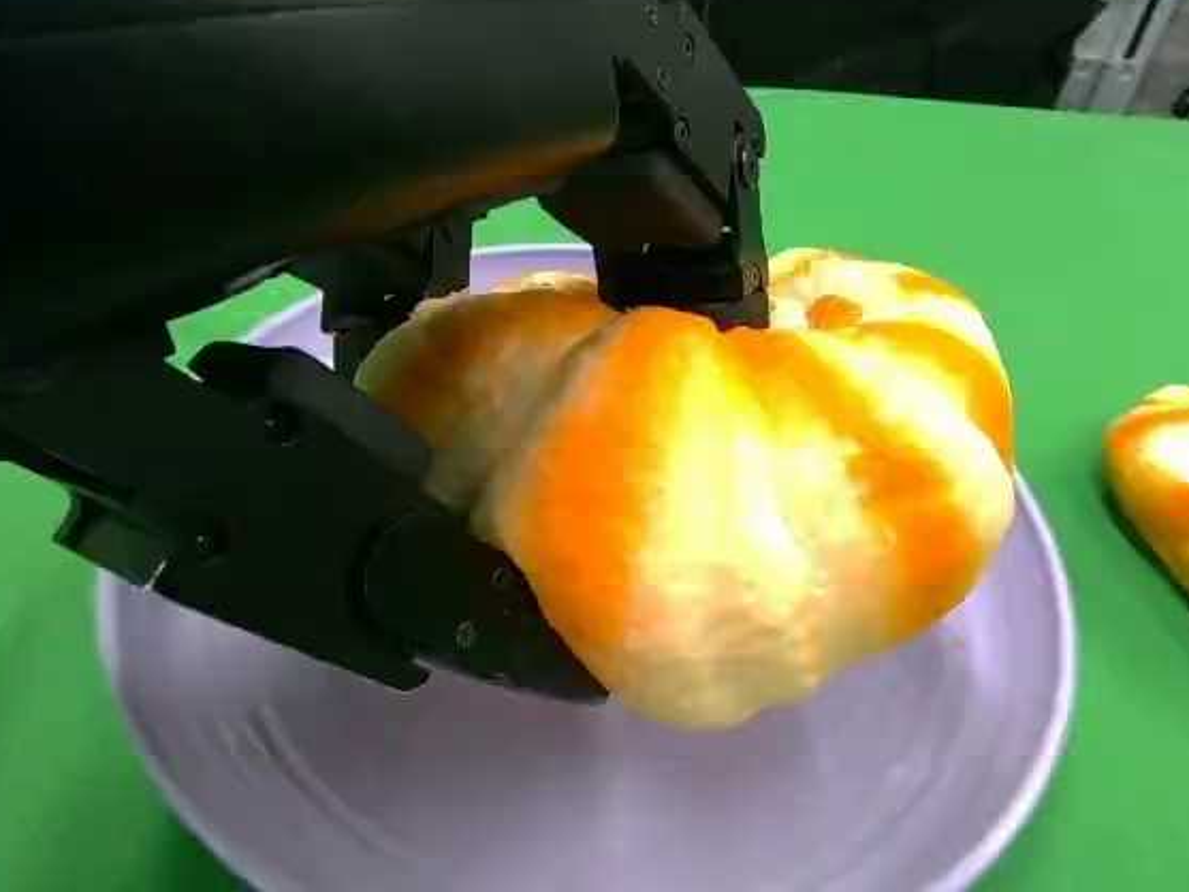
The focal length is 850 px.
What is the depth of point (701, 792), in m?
0.151
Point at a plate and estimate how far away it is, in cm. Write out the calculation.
Location: (837, 809)
Opposite edges: (148, 769), (1074, 679)
Apparent size = sqrt((1074 - 148)**2 + (769 - 679)**2) = 930 px
Physical size ~ 16.1 cm
Depth = focal length * physical size / apparent size = 850 * 16.1 / 930 = 14.7 cm
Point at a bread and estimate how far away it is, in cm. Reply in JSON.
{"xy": [763, 487], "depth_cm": 10.7}
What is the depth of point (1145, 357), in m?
0.287
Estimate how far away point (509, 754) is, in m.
0.153
